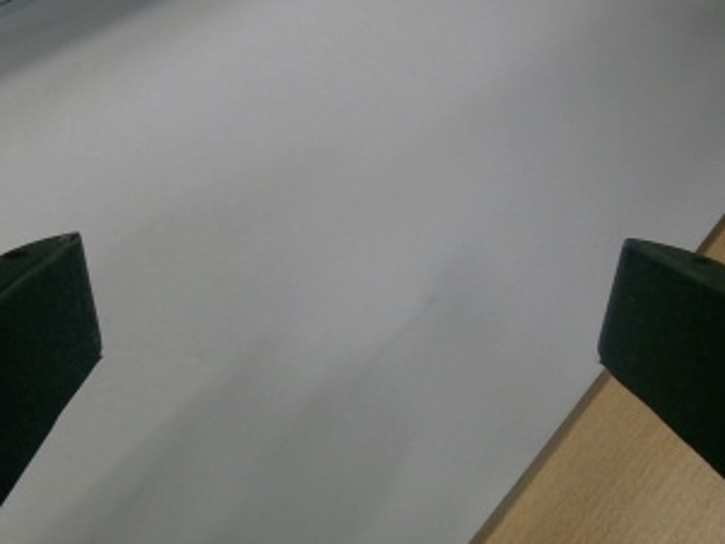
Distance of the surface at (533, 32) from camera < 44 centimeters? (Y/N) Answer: Y
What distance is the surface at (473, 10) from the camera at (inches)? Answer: 8.8 inches
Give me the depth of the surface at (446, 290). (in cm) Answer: 15.4 centimeters
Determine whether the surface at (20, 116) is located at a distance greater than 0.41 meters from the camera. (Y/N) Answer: N
